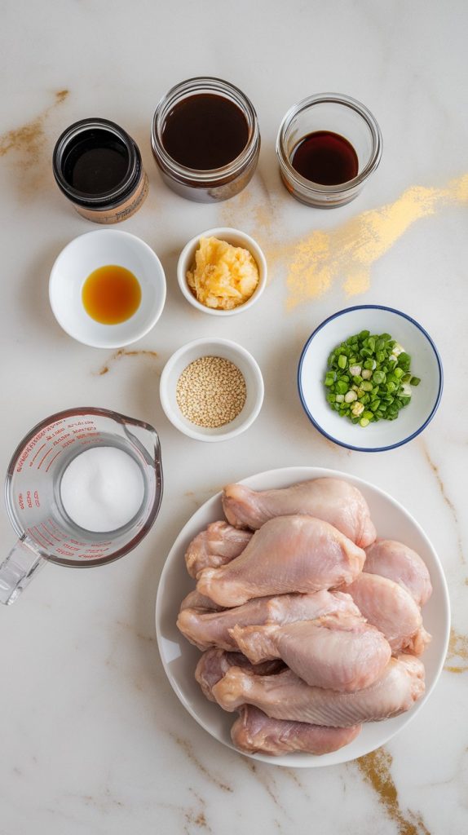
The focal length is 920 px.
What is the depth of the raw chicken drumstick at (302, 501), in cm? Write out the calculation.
Edge pixels: (222, 495), (372, 519)
True size ≈ 12.3 cm
Size in pixels = sqrt((372 - 222)^2 + (519 - 495)^2) = 152 px
Depth = focal length * true size / size in pixels = 920 * 12.3 / 152 = 74.4 cm
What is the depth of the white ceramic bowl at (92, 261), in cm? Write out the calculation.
Edge pixels: (107, 228), (107, 349)
True size ≈ 10.5 cm
Size in pixels = 349 - 228 = 121 px
Depth = focal length * true size / size in pixels = 920 * 10.5 / 121 = 79.8 cm
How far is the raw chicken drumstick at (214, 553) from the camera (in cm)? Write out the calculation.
Edge pixels: (189, 574), (247, 531)
True size ≈ 5.9 cm
Size in pixels = sqrt((247 - 189)^2 + (574 - 531)^2) = 72 px
Depth = focal length * true size / size in pixels = 920 * 5.9 / 72 = 75.4 cm
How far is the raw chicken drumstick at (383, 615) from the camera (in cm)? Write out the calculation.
Edge pixels: (360, 575), (423, 650)
True size ≈ 7.7 cm
Size in pixels = sqrt((423 - 360)^2 + (650 - 575)^2) = 98 px
Depth = focal length * true size / size in pixels = 920 * 7.7 / 98 = 72.3 cm
